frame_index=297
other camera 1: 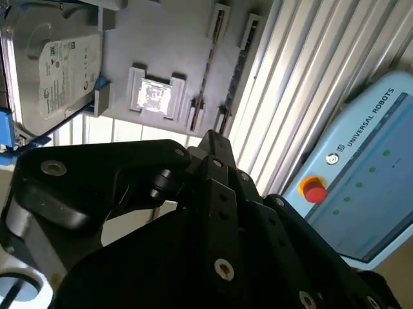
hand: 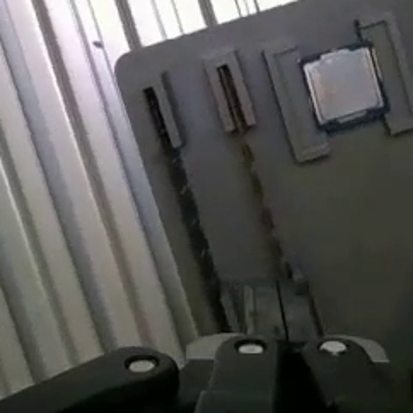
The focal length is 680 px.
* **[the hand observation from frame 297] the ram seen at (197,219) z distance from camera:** 33.6cm
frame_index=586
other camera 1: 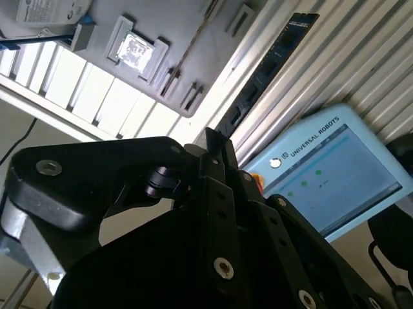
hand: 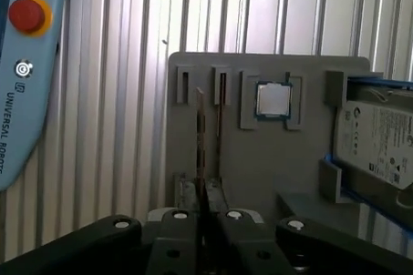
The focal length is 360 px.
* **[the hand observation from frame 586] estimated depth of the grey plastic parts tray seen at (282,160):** 37.1cm
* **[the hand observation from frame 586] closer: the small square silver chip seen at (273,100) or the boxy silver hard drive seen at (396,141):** the boxy silver hard drive
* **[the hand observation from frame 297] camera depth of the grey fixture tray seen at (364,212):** 33.7cm
